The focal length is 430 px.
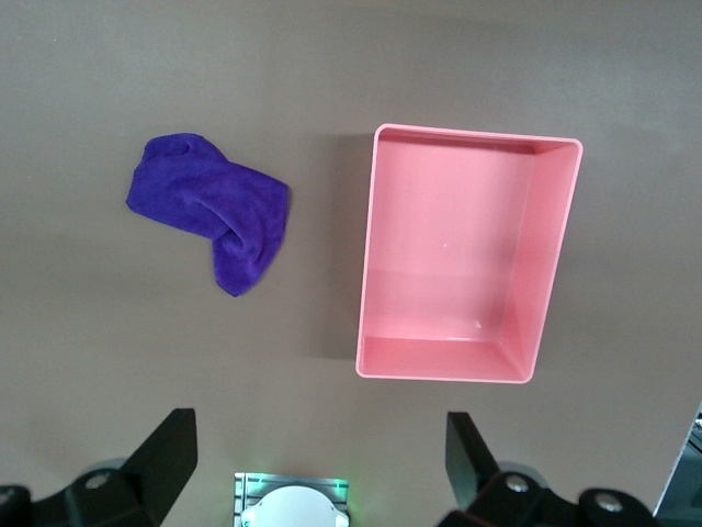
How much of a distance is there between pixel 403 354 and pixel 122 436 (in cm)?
48.8

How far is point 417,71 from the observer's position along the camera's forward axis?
1.775ft

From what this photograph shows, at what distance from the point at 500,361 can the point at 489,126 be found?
1.075 ft

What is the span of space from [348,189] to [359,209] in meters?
0.031

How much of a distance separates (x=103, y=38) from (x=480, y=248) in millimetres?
562

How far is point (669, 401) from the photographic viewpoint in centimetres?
70.7

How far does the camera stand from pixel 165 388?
67.0 centimetres

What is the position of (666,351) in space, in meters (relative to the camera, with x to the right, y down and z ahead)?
(0.504, 0.140, 0.678)

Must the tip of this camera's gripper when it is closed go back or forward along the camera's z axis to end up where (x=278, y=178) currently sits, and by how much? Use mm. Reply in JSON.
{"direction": "forward", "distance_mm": 414}

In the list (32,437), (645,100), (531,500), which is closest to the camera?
(531,500)

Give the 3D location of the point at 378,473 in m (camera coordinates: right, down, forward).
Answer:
(0.044, 0.363, 0.736)

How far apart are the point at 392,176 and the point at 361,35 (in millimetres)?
178

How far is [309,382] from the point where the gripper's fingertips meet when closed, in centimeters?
53.1

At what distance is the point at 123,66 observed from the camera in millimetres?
529

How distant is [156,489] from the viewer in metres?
0.119

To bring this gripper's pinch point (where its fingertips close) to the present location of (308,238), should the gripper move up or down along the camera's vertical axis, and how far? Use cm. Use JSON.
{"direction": "up", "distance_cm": 9.7}

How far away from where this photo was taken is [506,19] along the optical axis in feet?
1.725

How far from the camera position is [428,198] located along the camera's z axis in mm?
587

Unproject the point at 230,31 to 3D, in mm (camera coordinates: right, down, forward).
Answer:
(-152, -289, 520)

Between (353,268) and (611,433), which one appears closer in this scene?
(353,268)

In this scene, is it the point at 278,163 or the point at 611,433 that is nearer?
the point at 278,163

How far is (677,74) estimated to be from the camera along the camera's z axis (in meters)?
0.551

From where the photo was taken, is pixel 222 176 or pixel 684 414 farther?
pixel 684 414

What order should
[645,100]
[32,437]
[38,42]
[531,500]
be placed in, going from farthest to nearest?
[32,437] > [645,100] > [38,42] > [531,500]

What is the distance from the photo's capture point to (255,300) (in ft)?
2.070

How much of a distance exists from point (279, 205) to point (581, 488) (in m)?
0.728

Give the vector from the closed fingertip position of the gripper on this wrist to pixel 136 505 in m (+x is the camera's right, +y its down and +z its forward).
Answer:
(-0.039, -0.005, -0.068)
